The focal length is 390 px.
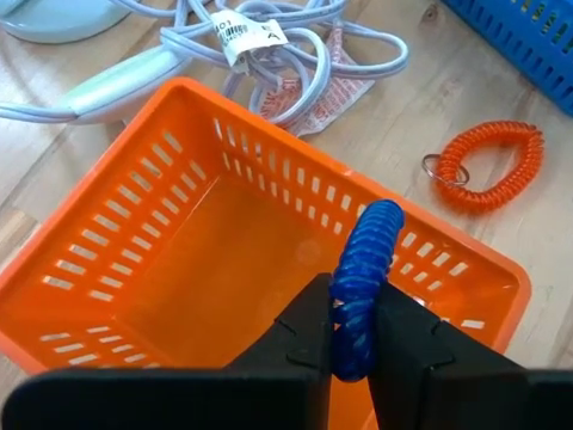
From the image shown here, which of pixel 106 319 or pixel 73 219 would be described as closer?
pixel 73 219

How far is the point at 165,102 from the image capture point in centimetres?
15.0

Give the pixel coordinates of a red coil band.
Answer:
(486, 167)

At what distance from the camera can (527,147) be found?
18.6 centimetres

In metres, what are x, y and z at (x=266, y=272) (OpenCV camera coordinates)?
(-0.009, 0.027, 0.182)

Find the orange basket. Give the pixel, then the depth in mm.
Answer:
(201, 275), 184 mm

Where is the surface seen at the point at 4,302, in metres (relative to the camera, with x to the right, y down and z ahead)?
(-0.094, 0.029, 0.133)

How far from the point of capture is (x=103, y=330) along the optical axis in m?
0.168

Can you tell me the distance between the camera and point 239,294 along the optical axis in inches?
7.09

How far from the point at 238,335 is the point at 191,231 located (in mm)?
54

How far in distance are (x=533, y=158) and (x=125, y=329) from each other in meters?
0.210

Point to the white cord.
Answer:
[271, 54]

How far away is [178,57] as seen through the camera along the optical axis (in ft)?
0.577

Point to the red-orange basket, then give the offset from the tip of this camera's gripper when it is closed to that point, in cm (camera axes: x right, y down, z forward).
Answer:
[130,258], offset (-8.5, -0.1, 6.5)

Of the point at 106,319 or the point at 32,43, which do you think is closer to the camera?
the point at 106,319

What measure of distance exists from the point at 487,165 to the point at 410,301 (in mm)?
139

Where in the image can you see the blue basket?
(559,48)

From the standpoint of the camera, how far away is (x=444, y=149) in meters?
0.191

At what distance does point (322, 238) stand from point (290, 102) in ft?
0.208

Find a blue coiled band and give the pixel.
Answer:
(359, 281)

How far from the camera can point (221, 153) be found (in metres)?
0.180

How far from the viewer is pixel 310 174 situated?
147 millimetres

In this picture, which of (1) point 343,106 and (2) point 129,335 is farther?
(1) point 343,106
